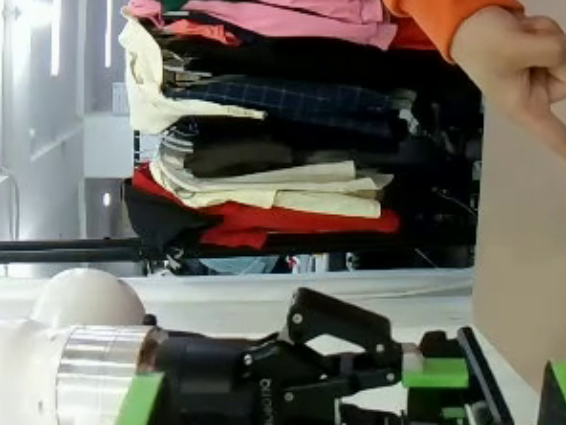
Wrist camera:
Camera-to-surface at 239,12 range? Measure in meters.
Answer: Approx. 1.77 m
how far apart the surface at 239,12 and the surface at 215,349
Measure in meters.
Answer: Approx. 1.51 m
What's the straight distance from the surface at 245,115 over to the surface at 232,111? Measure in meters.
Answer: Approx. 0.05 m
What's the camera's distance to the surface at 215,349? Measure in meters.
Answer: Approx. 0.39 m
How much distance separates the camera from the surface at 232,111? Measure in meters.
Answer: Approx. 1.91 m
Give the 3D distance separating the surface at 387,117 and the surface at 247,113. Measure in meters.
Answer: Approx. 0.41 m
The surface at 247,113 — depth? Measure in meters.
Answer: Approx. 1.91 m
